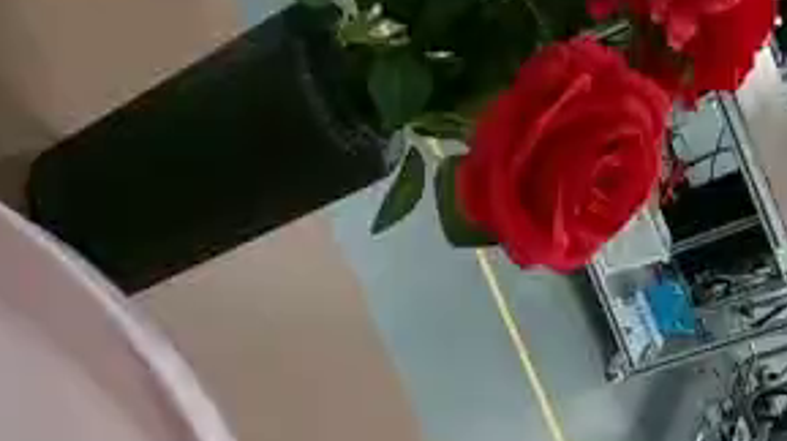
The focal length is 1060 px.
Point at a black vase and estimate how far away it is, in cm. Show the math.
Position in the image: (254, 137)
Endpoints: (164, 84), (243, 242)
Size in the image = √((243 - 164)² + (242 - 84)²) = 177 px
Real size ≈ 8.9 cm
Depth = focal length · real size / size in the image = 1060 · 8.9 / 177 = 53.3 cm
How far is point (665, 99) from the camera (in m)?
0.435
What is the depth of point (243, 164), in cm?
51.3
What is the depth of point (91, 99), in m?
0.649
